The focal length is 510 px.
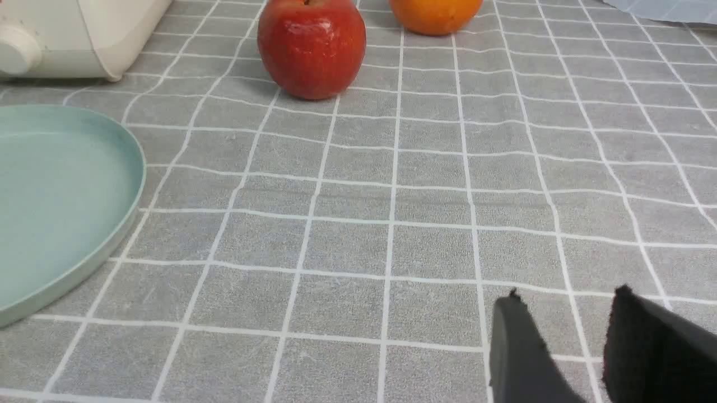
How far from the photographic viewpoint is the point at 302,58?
366 mm

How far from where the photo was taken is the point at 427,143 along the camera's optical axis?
36.8 cm

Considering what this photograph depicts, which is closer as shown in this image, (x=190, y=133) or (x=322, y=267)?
(x=322, y=267)

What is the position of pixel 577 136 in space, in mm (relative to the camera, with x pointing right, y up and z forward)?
(154, 55, 377)

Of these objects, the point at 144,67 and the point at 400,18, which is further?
the point at 400,18

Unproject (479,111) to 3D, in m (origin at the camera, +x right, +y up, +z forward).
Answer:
(0.087, 0.078, 0.402)

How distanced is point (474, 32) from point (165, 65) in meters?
0.293

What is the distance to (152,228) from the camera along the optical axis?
29.8 centimetres

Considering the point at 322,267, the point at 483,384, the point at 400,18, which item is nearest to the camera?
the point at 483,384

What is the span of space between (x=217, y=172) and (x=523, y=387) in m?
0.287

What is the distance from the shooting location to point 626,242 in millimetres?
297

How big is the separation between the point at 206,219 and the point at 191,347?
87 millimetres

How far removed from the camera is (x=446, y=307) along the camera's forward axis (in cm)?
26.1

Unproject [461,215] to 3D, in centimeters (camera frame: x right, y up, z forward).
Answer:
(5.7, -0.3, 31.2)

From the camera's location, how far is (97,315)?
0.253m

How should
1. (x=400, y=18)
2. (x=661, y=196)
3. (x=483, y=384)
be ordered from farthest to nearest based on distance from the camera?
(x=400, y=18) > (x=661, y=196) > (x=483, y=384)

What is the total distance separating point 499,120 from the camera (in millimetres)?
392

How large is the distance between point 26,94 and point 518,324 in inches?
17.11

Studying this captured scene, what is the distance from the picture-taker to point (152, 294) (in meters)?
0.263

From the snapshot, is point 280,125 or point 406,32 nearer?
point 280,125

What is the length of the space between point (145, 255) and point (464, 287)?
0.176 m

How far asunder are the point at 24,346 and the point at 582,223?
30.5 centimetres

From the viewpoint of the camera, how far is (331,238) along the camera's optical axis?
295mm
